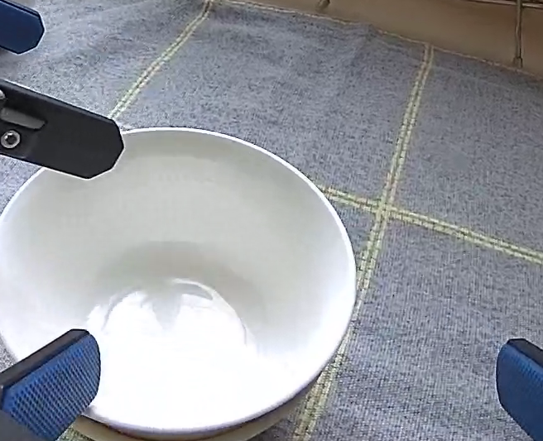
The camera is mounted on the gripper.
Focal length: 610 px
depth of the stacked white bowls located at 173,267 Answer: The camera is 20.1 cm from the stacked white bowls located at 173,267.
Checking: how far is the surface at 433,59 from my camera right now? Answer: Somewhere near 38.8 cm.
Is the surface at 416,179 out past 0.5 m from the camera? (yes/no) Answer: No.
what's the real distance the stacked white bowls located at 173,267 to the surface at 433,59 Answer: roughly 26.3 cm
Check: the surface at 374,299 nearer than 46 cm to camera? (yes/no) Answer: Yes.
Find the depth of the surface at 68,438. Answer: 21.1 cm or so.
